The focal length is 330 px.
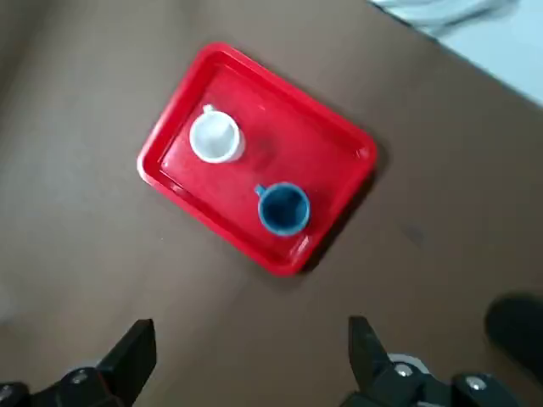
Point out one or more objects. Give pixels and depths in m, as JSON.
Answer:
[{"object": "red tray", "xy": [335, 140], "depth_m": 0.534}, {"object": "white cup", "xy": [215, 139], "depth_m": 0.508}]

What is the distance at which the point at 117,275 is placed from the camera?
2.000 ft

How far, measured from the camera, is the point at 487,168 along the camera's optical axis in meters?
0.503

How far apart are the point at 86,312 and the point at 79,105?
391mm

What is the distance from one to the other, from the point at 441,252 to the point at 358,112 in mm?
260

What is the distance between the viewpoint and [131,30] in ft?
1.897

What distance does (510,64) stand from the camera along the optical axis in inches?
19.31

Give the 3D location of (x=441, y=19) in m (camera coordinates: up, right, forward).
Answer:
(0.286, 0.260, 0.501)

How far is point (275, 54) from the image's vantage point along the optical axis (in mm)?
543

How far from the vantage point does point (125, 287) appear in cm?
60.8

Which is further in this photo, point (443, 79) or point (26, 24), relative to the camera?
point (26, 24)

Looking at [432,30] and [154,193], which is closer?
[432,30]

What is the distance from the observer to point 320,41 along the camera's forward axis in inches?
20.90

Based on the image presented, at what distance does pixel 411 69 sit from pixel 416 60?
15mm

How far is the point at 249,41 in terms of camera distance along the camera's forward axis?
548 millimetres

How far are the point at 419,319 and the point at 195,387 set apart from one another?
413mm

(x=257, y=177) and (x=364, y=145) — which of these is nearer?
(x=364, y=145)

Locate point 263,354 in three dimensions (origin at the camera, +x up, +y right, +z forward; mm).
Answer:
(-264, -16, 575)
